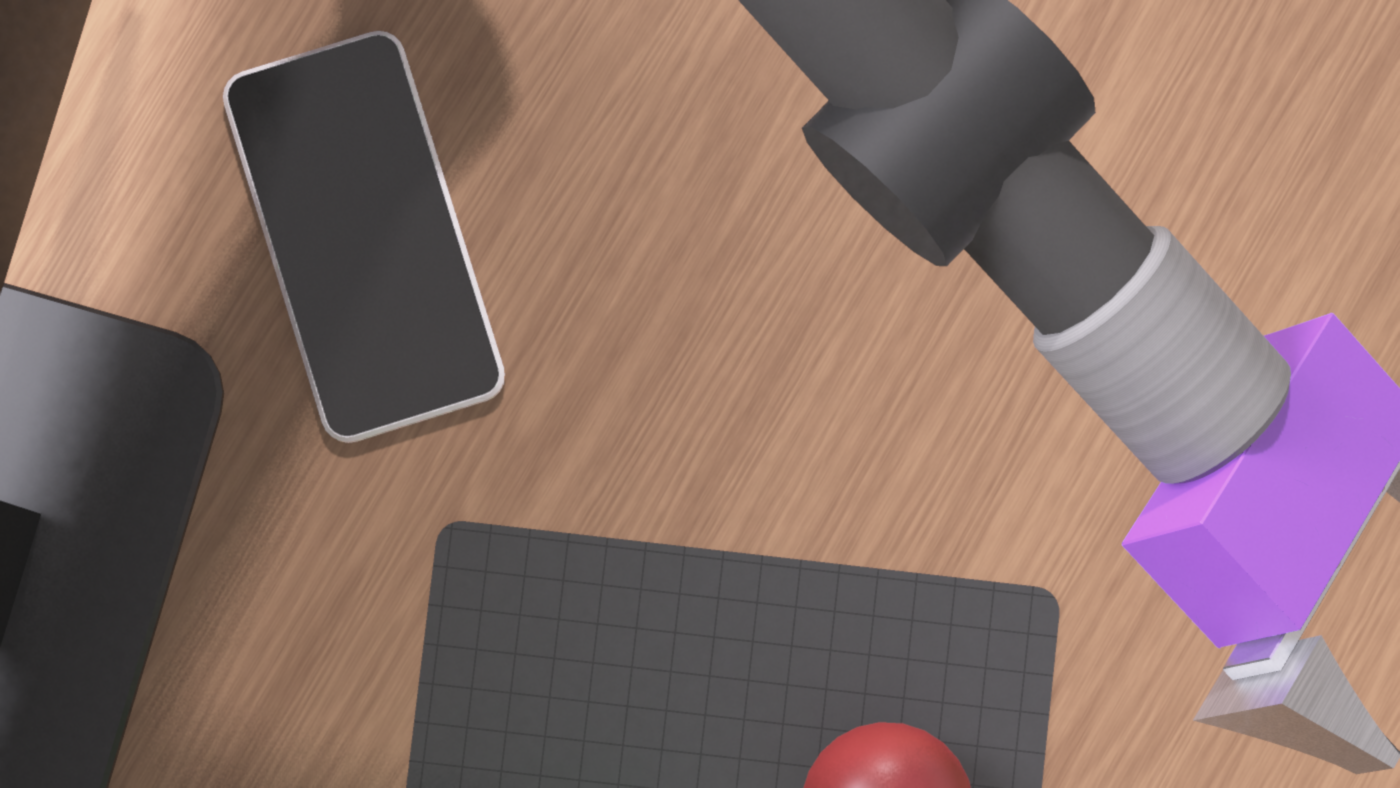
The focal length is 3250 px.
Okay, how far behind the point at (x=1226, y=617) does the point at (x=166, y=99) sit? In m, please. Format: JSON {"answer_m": 0.27}
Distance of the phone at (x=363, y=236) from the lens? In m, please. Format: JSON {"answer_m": 1.27}
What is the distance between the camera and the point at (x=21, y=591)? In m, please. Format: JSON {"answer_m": 1.26}
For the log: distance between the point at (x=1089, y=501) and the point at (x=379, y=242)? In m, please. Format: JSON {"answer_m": 0.30}
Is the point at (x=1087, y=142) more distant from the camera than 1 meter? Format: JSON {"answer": true}
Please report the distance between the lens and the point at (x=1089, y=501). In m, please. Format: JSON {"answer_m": 1.28}
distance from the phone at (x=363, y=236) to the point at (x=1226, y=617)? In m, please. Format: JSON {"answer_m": 0.41}
